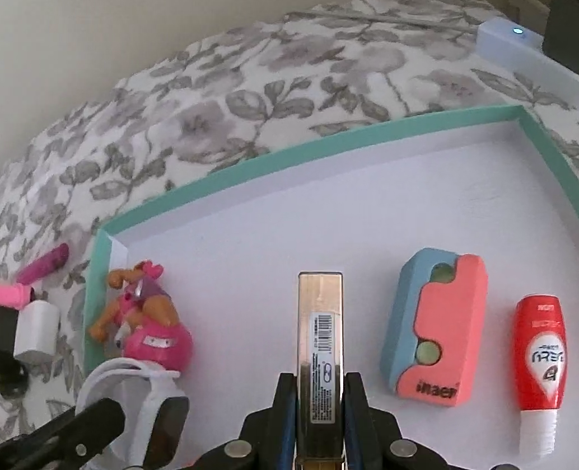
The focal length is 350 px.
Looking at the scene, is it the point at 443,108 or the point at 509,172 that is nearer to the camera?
the point at 509,172

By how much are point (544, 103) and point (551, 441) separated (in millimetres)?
248

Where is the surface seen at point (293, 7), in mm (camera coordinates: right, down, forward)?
(-2, -320, 404)

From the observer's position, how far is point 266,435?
0.080 metres

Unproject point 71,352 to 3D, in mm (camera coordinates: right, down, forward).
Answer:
(-169, 81, 214)

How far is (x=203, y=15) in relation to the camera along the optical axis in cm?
40.6

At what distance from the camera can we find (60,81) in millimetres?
432

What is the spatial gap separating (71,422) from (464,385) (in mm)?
164

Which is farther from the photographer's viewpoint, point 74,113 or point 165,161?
point 74,113

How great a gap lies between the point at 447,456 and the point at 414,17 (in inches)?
15.81

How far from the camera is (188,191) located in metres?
0.211

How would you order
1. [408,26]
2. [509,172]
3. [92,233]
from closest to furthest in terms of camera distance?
1. [509,172]
2. [92,233]
3. [408,26]

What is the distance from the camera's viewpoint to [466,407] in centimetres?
12.9

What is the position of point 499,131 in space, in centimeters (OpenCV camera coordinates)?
(13.4, -7.4, 19.0)

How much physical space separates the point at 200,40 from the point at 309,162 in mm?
328

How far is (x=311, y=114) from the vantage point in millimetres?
256

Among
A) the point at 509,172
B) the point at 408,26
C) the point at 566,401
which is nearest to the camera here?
the point at 566,401

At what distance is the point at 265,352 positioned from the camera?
170 millimetres

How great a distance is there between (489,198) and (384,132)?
73 millimetres

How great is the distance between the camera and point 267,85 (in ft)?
0.925

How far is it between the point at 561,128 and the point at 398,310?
0.202m

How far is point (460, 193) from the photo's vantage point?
18.5 centimetres
